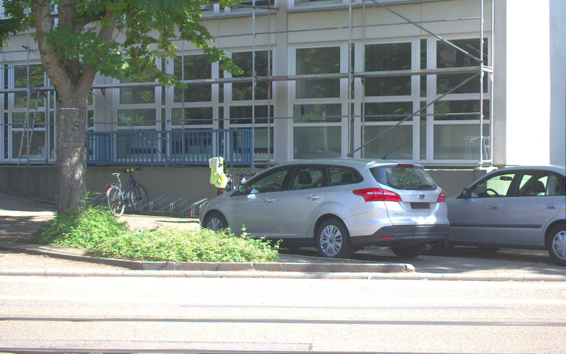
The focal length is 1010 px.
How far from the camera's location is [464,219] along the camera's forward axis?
50.7ft

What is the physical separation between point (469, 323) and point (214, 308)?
251 centimetres

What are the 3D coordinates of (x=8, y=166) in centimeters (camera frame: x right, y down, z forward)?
(-738, -17, 2737)

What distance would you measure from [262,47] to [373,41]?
2.92m

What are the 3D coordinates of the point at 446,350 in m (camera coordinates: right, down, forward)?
(1.25, 1.33, 7.65)

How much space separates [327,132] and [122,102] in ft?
20.6

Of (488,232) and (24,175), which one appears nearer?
(488,232)

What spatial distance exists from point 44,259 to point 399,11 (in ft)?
37.3

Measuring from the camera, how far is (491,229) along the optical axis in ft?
49.6

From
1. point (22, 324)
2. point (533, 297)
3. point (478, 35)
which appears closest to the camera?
point (22, 324)

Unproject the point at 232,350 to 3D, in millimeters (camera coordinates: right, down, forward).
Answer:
(-362, 1304, 7516)

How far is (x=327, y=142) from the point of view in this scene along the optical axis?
24.7 metres

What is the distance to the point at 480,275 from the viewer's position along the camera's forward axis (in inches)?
496

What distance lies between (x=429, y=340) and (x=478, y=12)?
51.0 ft

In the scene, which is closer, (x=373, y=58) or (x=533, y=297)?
(x=533, y=297)

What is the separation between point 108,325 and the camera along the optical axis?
8.63m

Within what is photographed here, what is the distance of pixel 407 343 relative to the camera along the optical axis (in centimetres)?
787

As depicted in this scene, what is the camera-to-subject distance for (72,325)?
28.1 feet

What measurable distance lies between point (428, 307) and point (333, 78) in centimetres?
1434

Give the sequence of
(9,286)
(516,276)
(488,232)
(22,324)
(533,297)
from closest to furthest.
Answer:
(22,324), (533,297), (9,286), (516,276), (488,232)

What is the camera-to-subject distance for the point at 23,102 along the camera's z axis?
29450mm

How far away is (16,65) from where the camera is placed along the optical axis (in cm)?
2946

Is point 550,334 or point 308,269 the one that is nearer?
point 550,334
